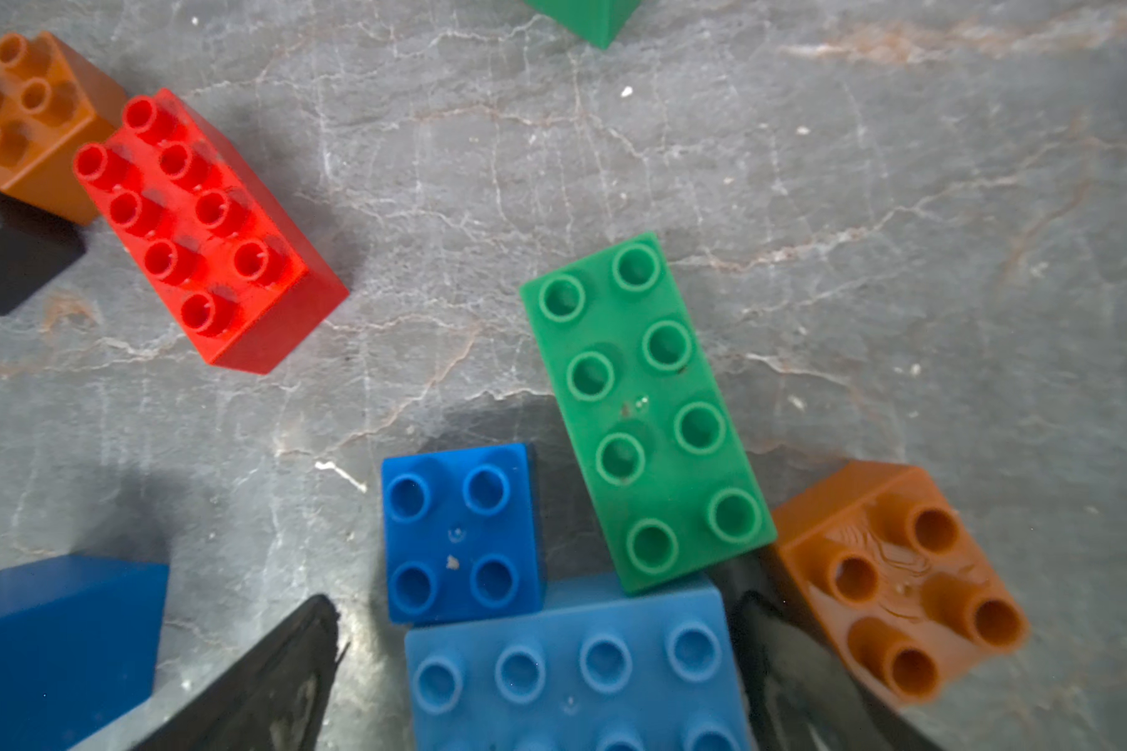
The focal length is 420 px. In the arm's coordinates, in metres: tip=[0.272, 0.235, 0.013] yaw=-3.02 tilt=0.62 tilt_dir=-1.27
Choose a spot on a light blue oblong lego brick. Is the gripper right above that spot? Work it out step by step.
Light blue oblong lego brick: at (574, 671)
Going straight down, the gripper lands at: (538, 613)
Error right in the image: about 0.010 m
Error up in the image: about -0.004 m
Image right, in the arm's axes = (cos(yaw), sin(yaw)) = (cos(-3.02), sin(-3.02)) = (-0.993, -0.121)
Image up, in the arm's axes = (-sin(yaw), cos(yaw)) = (0.121, -0.993)
Move = error right * image right + error up * image up = 0.010 * (-0.993, -0.121) + (-0.004) * (0.121, -0.993) = (-0.010, 0.003) m
Goal = tip + move = (0.272, 0.235) + (-0.010, 0.003) = (0.262, 0.238) m
Distance to move = sqrt((-0.010)^2 + 0.003^2) = 0.010 m
Lined up (within 0.02 m)? 0.010 < 0.02, so yes
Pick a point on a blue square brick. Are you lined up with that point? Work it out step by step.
Blue square brick: at (461, 533)
Going straight down, the gripper lands at: (538, 613)
Error right in the image: about -0.014 m
Error up in the image: about 0.019 m
Image right, in the arm's axes = (cos(yaw), sin(yaw)) = (cos(-3.02), sin(-3.02)) = (-0.993, -0.121)
Image up, in the arm's axes = (-sin(yaw), cos(yaw)) = (0.121, -0.993)
Move = error right * image right + error up * image up = -0.014 * (-0.993, -0.121) + 0.019 * (0.121, -0.993) = (0.016, -0.017) m
Goal = tip + move = (0.272, 0.235) + (0.016, -0.017) = (0.288, 0.218) m
Distance to move = sqrt(0.016^2 + (-0.017)^2) = 0.023 m
Lined up (within 0.02 m)? 0.023 >= 0.02, so no
